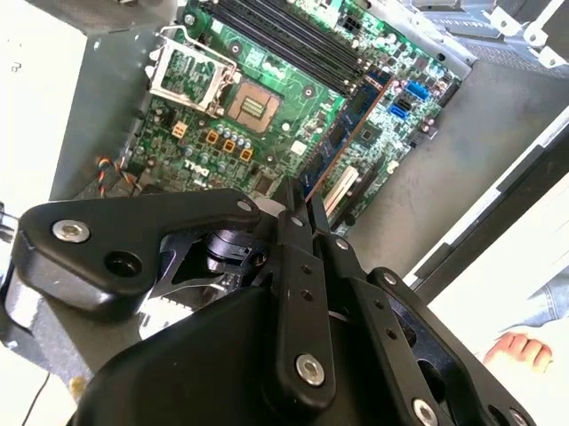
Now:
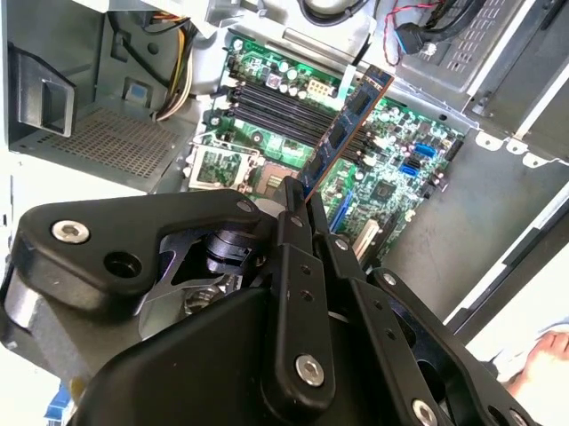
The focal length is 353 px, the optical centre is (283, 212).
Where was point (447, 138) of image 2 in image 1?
[443, 79]
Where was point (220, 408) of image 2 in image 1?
on the gripper
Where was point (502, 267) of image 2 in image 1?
[496, 194]
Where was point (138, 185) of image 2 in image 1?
[74, 25]
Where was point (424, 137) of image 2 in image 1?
[419, 75]
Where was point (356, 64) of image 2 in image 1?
out of view
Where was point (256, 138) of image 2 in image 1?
[234, 49]
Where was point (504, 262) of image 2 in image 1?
[498, 188]
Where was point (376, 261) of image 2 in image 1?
[350, 217]
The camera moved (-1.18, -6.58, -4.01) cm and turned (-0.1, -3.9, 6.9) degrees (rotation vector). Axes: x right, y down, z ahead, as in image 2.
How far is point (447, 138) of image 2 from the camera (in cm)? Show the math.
Same point in image 1: (443, 79)
Lens distortion: small
Corrected for the turn = (443, 79) rotated by (0.1, 3.9, -6.9) degrees = (455, 54)
Shift in y = 54 - 138 = -84 px
Pixels from centre = 54 - 212 = -158 px
Depth = (focal length * move down - pixels from centre * move ahead) / shift = (353 * (-6.58) - (-158) * (-4.01)) / (-84) = (-2322.74 - 633.58) / (-84) = -2956.32 / (-84) = 35.2 cm
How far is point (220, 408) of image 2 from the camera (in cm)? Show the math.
Same point in image 1: it moves with the camera, so can't triangulate
Depth ~ 5.6 cm
